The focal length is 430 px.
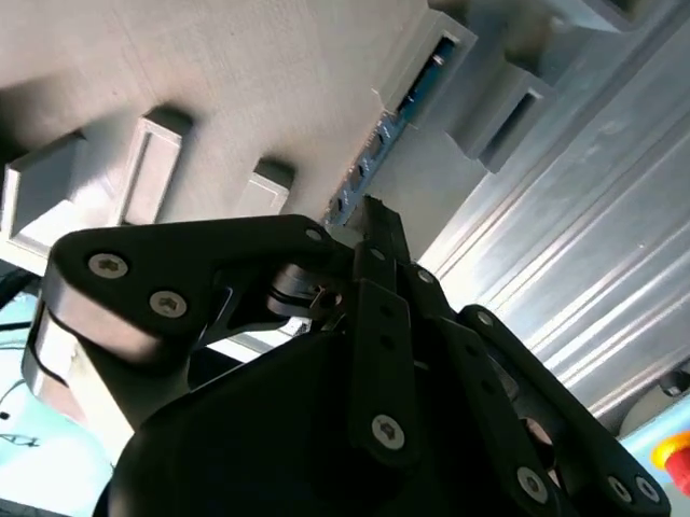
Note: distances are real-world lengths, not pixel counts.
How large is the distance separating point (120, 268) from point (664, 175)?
0.220 m

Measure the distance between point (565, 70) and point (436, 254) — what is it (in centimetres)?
9.6

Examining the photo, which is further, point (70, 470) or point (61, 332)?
point (70, 470)

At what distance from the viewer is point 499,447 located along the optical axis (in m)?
0.072

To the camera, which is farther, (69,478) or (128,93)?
(69,478)

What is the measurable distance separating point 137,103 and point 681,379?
12.21 inches

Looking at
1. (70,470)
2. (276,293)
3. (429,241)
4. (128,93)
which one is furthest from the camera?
(70,470)

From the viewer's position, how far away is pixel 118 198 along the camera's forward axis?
18.4 cm

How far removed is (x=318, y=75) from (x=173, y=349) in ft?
0.418

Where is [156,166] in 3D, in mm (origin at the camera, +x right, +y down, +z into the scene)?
(-78, -37, 177)

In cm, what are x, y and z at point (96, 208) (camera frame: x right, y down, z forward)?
(-11.7, -2.2, 20.0)

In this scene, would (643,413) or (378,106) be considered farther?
(643,413)

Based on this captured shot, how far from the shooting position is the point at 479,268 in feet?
0.719

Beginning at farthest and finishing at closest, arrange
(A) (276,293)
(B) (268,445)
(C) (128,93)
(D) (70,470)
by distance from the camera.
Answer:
(D) (70,470)
(C) (128,93)
(A) (276,293)
(B) (268,445)

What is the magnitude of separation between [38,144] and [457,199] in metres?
0.186

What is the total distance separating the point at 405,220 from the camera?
20.0cm

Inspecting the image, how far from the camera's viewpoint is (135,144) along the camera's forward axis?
0.169 metres

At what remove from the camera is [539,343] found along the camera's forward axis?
0.814 ft

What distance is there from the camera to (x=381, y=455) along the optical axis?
0.205 ft

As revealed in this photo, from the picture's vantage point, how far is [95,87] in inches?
6.67

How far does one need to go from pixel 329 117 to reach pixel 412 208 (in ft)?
0.182

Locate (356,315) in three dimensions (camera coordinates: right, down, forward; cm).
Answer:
(0.3, 1.3, 9.1)

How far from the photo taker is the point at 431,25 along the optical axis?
5.37 inches
